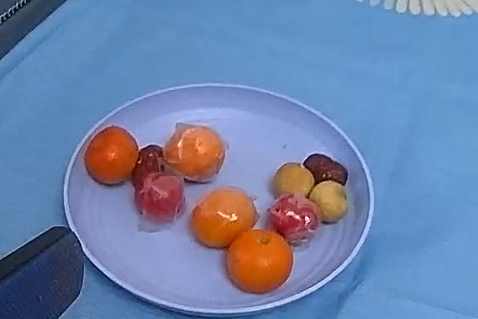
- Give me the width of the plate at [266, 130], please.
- ~19.8cm
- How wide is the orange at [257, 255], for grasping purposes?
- ~3.9cm
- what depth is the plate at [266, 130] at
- ~46.6cm
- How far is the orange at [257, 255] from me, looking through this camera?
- ~35.3cm
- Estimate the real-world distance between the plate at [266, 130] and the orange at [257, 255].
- ~13.1cm
